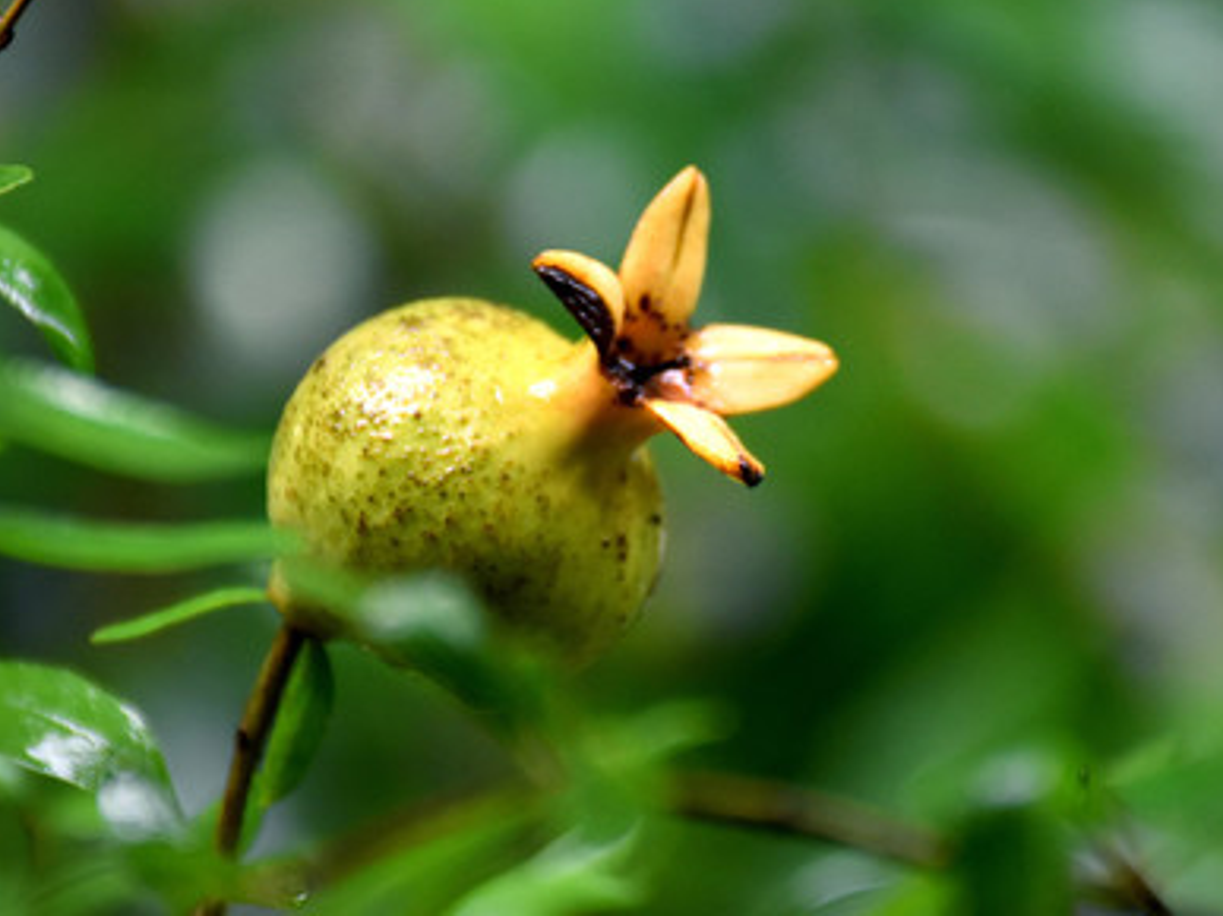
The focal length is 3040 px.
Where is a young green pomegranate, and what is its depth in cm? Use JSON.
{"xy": [529, 434], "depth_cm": 33.2}
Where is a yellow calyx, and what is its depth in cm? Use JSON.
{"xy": [671, 339], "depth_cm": 33.0}
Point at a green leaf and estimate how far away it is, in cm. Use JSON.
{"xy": [77, 418], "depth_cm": 29.9}
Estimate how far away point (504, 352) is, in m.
0.342
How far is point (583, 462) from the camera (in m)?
0.333
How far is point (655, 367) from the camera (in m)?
0.330
